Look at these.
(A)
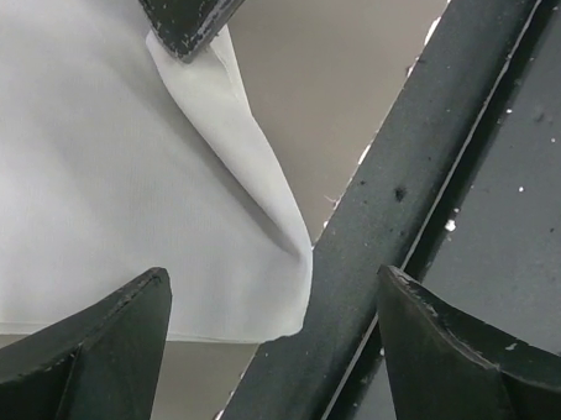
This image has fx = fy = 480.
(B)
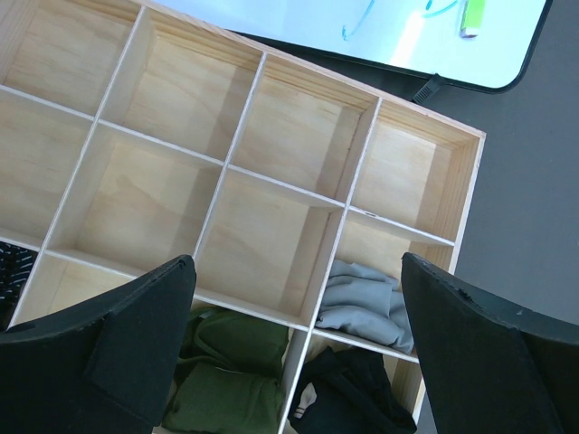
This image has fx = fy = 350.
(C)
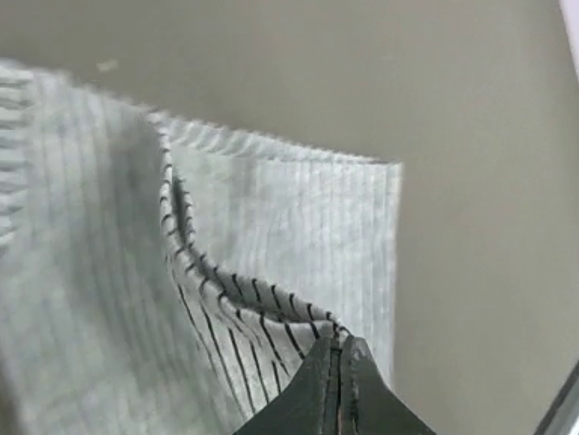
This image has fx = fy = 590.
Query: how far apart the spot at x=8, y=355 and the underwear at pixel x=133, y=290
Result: 4.5 cm
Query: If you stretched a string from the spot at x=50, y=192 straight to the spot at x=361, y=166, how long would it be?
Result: 14.6 cm
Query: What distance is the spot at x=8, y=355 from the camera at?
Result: 18.7 cm
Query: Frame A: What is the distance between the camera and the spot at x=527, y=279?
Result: 18.4 cm
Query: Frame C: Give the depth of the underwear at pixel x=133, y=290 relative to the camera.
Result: 21.3 cm
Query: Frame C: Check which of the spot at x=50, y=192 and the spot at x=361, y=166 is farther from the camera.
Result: the spot at x=361, y=166
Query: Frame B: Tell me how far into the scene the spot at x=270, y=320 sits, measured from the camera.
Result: 30.9 cm
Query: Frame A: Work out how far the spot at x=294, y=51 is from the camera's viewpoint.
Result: 17.6 cm
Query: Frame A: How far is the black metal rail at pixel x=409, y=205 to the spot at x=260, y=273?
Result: 6.6 cm
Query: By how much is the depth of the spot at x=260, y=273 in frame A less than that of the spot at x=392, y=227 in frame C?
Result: 13.7 cm
